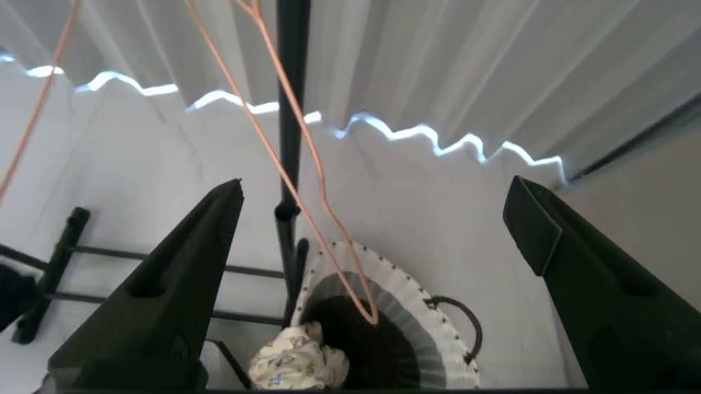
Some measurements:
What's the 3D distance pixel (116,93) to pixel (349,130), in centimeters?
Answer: 87.8 cm.
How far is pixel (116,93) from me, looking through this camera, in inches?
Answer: 51.4 in.
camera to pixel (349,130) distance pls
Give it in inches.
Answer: 54.5 in.
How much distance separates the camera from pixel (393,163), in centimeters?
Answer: 136.4 cm.
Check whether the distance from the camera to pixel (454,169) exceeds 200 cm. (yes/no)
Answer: No.
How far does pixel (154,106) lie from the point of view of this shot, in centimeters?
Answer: 131.2 cm.
